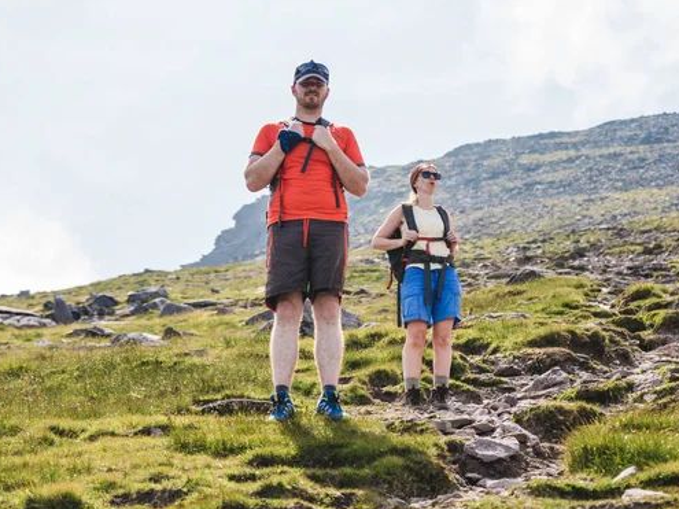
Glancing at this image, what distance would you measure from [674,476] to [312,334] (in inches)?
487

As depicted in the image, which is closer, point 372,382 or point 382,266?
point 372,382

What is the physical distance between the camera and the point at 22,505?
568cm

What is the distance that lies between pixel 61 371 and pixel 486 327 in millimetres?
8787

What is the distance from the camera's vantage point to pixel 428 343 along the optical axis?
1395 cm

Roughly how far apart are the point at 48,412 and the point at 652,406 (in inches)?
305

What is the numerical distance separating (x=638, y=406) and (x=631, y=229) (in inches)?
2387

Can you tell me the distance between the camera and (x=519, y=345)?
43.5ft

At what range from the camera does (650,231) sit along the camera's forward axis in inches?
2304

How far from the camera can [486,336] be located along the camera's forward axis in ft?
47.2

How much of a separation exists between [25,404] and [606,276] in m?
23.6

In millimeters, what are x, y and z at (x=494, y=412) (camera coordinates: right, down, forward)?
(2027, 2062, 9084)

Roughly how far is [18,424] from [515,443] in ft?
19.6

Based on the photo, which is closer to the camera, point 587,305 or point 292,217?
point 292,217

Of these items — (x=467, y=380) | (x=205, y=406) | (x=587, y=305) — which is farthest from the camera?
(x=587, y=305)

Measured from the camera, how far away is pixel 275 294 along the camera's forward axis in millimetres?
7906

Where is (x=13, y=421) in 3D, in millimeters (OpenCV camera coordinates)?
(-4063, 2083, 8769)

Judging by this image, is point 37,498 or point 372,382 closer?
point 37,498

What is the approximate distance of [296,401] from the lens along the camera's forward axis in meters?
10.2

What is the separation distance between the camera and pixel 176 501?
5755 mm

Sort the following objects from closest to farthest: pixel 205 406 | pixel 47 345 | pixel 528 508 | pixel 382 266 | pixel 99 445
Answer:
pixel 528 508 → pixel 99 445 → pixel 205 406 → pixel 47 345 → pixel 382 266

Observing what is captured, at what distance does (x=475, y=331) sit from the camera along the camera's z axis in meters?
14.9

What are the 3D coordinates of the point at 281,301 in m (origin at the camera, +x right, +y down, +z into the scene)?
(-0.66, 0.53, 8.00)
